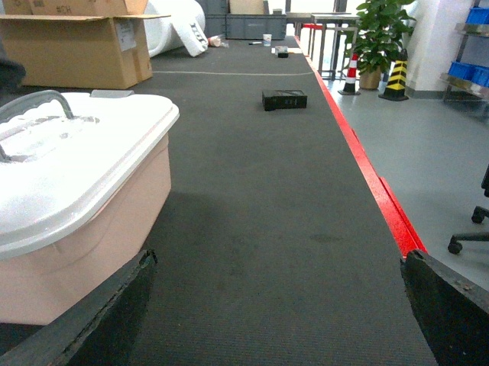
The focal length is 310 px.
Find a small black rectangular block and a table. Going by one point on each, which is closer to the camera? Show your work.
Small black rectangular block: at (284, 100), depth: about 95.9 cm
Table: at (267, 198), depth: about 52.8 cm
Comparison: 52.8 < 95.9
Closer: table
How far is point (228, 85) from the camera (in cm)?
126.7
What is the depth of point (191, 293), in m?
0.35
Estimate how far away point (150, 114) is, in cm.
39.0
